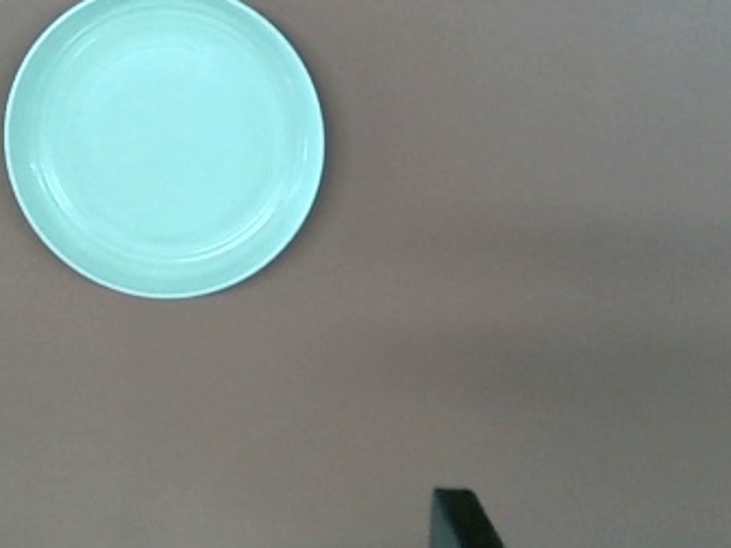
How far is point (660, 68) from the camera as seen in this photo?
55.1cm

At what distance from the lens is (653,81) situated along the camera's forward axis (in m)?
0.55

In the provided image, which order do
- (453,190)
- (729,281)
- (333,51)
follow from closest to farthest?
(333,51)
(453,190)
(729,281)

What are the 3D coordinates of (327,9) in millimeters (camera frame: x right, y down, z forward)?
(-24, -165, 517)

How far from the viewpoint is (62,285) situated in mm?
550

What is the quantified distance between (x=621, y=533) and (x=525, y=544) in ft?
0.22

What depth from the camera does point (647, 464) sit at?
633 millimetres

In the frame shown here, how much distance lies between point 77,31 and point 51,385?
24.6cm

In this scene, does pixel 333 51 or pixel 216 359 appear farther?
pixel 216 359

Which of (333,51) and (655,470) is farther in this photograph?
(655,470)

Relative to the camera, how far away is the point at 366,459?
2.002 feet

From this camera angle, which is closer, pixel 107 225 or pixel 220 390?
pixel 107 225

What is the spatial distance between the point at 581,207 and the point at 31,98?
0.36 meters

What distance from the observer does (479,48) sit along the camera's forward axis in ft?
1.75

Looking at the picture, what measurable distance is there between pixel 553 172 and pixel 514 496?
23.3 cm

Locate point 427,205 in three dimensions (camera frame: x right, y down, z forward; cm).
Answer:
(3.9, -4.6, 56.1)

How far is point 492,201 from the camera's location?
565 millimetres

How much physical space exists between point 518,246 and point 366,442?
0.563 ft

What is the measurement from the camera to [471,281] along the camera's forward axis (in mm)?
579

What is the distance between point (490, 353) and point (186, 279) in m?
0.21

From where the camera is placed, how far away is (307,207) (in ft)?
1.73

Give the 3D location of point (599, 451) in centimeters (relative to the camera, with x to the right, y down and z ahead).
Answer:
(16.0, 12.2, 62.6)

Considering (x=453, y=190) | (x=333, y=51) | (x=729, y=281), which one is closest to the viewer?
(x=333, y=51)
